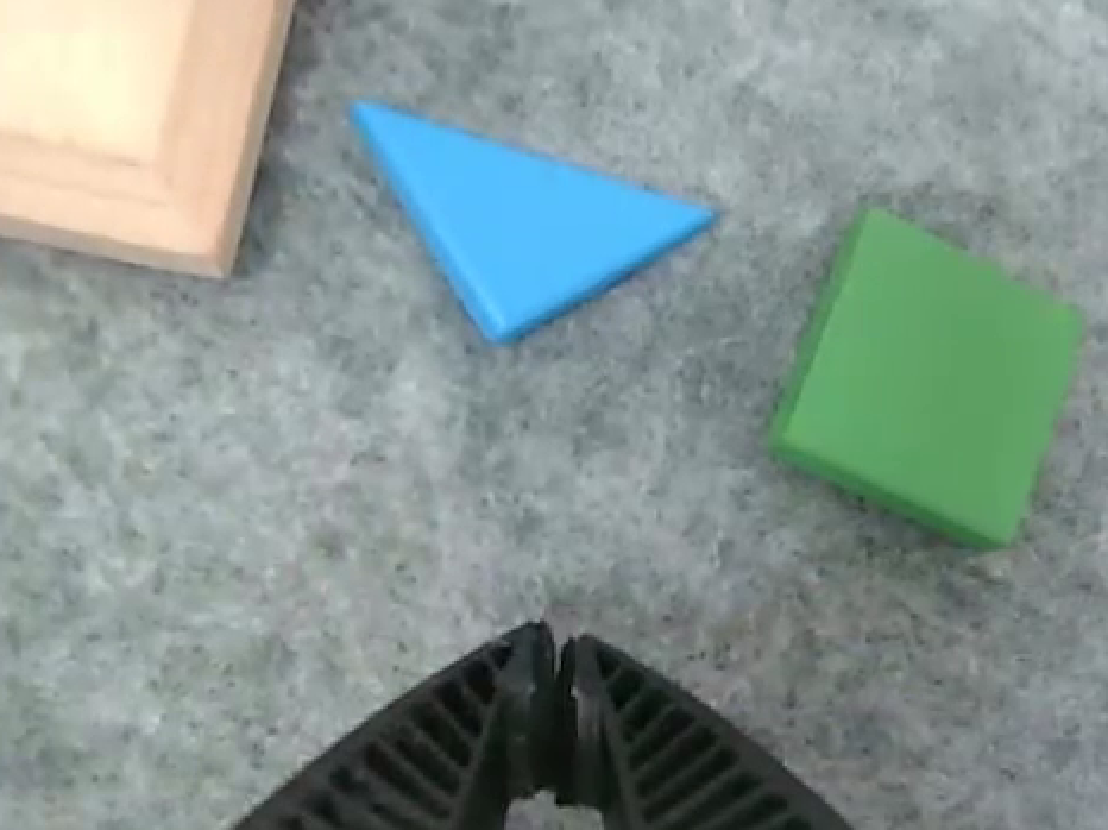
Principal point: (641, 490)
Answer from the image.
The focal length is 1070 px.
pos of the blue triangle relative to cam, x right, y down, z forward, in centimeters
(-1.5, -3.3, 13.5)
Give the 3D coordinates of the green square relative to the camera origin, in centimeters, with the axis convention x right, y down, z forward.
(3.9, -1.5, 14.3)
